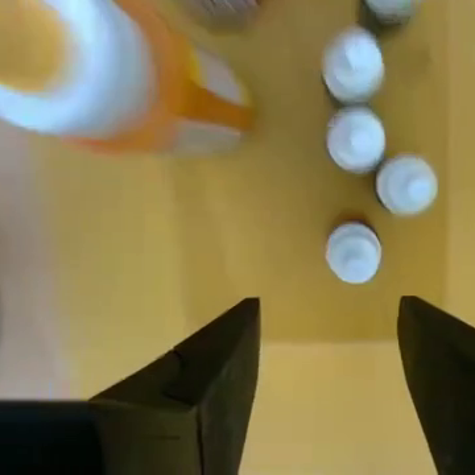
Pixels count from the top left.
**Question:** In 'from the camera, the larger orange-and-white bottle located at 94,73 is on the ___ of the small white-capped food coloring bottle located at 354,251', which option is correct, left or right?
A) left
B) right
**Answer:** A

**Question:** If the photo were cut along a vertical line running between the small white-capped food coloring bottle located at 354,251 and the larger orange-and-white bottle located at 94,73, which piece would hold the larger orange-and-white bottle located at 94,73, the right or left one?
A) left
B) right
**Answer:** A

